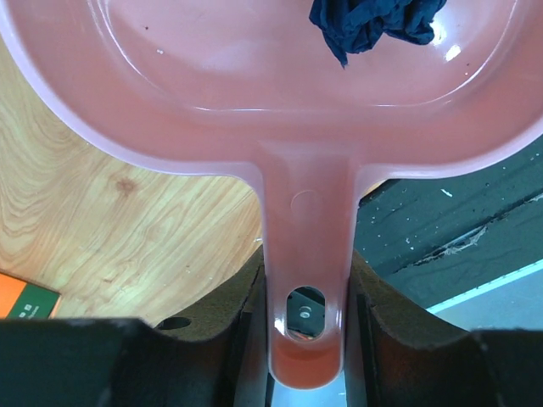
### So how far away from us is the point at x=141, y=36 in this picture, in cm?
~11.5cm

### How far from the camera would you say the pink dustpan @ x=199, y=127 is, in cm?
~11.7cm

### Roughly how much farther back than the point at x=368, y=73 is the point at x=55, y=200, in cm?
~15.9cm

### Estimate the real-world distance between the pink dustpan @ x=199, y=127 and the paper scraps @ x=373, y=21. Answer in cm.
~6.0cm

